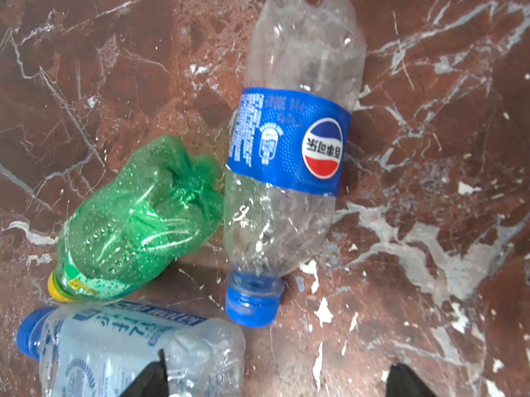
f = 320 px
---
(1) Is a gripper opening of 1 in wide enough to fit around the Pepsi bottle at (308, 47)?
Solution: No
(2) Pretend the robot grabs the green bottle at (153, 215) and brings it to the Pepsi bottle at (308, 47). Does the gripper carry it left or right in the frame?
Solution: Right
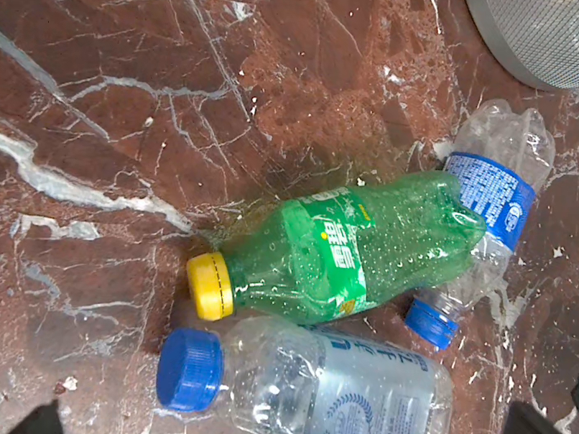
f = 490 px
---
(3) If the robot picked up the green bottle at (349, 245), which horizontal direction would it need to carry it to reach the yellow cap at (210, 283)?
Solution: Left
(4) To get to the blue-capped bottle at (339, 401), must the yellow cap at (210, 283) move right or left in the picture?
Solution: Right
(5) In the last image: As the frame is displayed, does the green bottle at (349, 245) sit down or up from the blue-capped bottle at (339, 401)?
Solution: Up
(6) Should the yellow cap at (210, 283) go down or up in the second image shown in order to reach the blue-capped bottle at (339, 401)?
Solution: Down
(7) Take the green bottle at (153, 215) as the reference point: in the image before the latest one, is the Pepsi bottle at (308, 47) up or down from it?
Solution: Up
